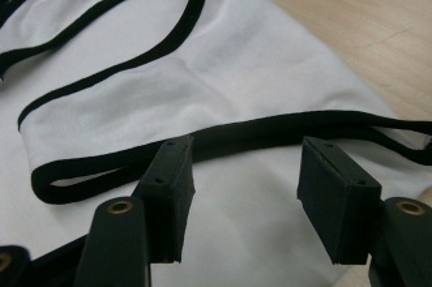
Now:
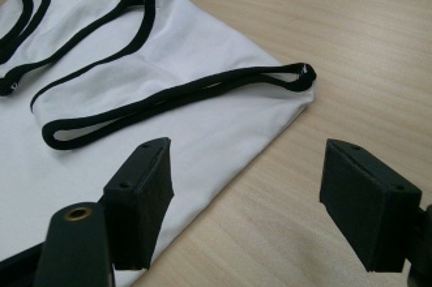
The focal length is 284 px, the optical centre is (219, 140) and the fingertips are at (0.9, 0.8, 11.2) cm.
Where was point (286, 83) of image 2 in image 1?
[407, 150]
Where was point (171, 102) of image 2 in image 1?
[225, 145]
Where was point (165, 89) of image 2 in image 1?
[218, 124]
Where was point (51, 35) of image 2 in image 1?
[55, 6]
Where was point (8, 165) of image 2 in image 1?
out of view
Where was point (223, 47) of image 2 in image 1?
[305, 68]
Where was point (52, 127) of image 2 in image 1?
[47, 173]
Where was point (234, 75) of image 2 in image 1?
[326, 121]
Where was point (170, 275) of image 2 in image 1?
out of view
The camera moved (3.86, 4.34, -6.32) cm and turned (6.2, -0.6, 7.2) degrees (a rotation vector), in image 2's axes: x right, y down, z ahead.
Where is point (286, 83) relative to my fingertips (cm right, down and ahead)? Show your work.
Same point in image 1: (407, 150)
Lens distortion: small
With the camera's turn undone = (407, 150) rotated by (-6.2, 0.6, -7.2) degrees = (414, 157)
Shift in x = 414 − 286 = 128 px
Pixels from centre = 414 − 219 = 195 px
Depth = (focal length × move right − pixels from centre × move ahead) / shift = (284 × 3.86 − 195 × (-6.32)) / 128 = (1096.24 − (-1232.4)) / 128 = 2328.64 / 128 = 18.2 cm
Right of the camera = (x − centre x) × depth / focal length = (286 − 219) × 18.2 / 284 = 4.3 cm
Down from the camera = (y − centre y) × depth / focal length = (83 − 140) × 18.2 / 284 = -3.7 cm
From the fingertips = (right, down, depth) − fingertips = (4.3, -3.7, 18.2) − (0.9, 0.8, 11.2) = (3.4, -4.5, 7.0) cm
If I closed now, would that point be between the fingertips? no
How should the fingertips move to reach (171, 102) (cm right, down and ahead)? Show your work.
Same point in image 1: (225, 145)
Lens distortion: small
With the camera's turn undone = (225, 145) rotated by (-6.2, 0.6, -7.2) degrees = (231, 175)
Shift in y = 175 − 102 = 73 px
Pixels from centre = 175 − 140 = 35 px
Depth = (focal length × move down − pixels from centre × move ahead) / shift = (284 × 4.34 − 35 × (-6.32)) / 73 = (1232.56 − (-221.2)) / 73 = 1453.76 / 73 = 19.9 cm
Right of the camera = (x − centre x) × depth / focal length = (171 − 219) × 19.9 / 284 = -3.4 cm
Down from the camera = (y − centre y) × depth / focal length = (102 − 140) × 19.9 / 284 = -2.7 cm
From the fingertips = (right, down, depth) − fingertips = (-3.4, -2.7, 19.9) − (0.9, 0.8, 11.2) = (-4.3, -3.5, 8.7) cm
If I closed now, would that point be between the fingertips? no
